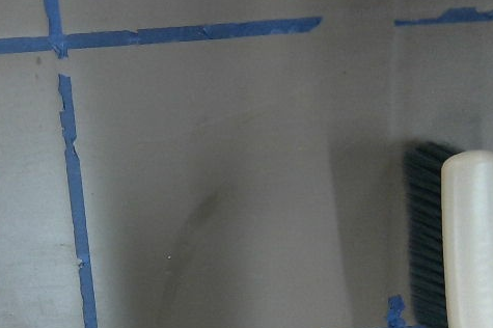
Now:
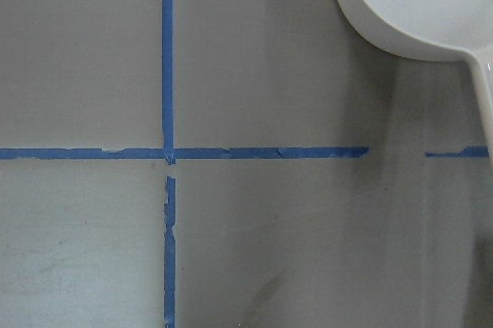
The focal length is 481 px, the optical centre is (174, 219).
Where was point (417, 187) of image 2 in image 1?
[384, 67]
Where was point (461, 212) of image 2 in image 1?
[438, 96]
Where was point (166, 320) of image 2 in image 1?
[79, 258]
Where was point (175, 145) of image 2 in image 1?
[65, 31]
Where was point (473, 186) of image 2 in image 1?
[455, 61]
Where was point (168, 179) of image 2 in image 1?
[61, 77]
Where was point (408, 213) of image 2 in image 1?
[372, 102]
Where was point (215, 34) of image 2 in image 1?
out of view
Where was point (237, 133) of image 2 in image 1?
[147, 8]
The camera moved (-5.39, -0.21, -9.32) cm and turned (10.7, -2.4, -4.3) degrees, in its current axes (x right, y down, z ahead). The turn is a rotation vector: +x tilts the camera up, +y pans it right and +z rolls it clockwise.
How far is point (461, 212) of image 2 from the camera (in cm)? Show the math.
In image 1: (438, 96)
Lens distortion: small
With the camera's turn undone = (438, 96) rotated by (-10.7, 2.4, 4.3) degrees = (463, 207)
Shift in y = 207 - 212 = -5 px, too small to triangulate
Depth by eye ≈ 44.4 cm
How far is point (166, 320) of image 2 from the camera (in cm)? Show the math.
In image 1: (79, 258)
Lens distortion: small
With the camera's turn undone = (79, 258) rotated by (-10.7, 2.4, 4.3) degrees = (91, 343)
Shift in x = 91 - 166 = -75 px
Pixels from centre = 91 - 174 = -83 px
Depth = (focal length × move right - pixels from centre × move ahead) / shift = (481 × (-5.39) - (-83) × (-9.32)) / (-75) = (-2592.59 - 773.56) / (-75) = -3366.15 / (-75) = 44.9 cm
